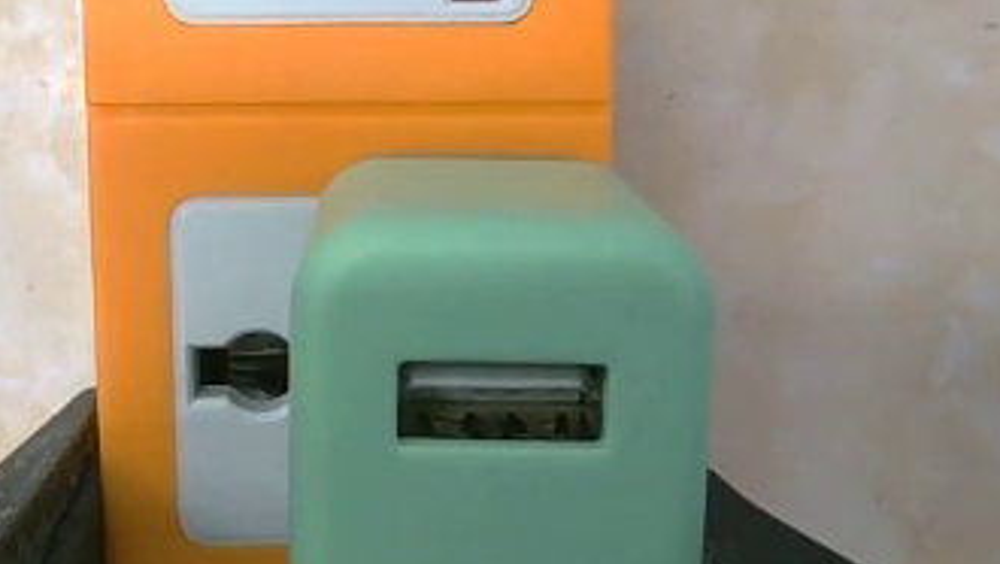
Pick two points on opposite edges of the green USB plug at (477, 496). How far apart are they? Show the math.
True span ≈ 2.6 cm
Endpoints: (288, 495), (703, 499)
Span in the image = sqrt((703 - 288)^2 + (499 - 495)^2) = 415 px
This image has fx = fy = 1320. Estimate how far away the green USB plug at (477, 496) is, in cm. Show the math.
Depth = focal length * true span / span in the image = 1320 * 2.6 / 415 = 8.3 cm
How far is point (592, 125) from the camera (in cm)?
12.0
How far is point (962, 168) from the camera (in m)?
0.202
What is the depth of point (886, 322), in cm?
20.3
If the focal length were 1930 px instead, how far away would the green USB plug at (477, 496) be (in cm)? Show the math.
Depth = focal length * true span / span in the image = 1930 * 2.6 / 415 = 12.1 cm
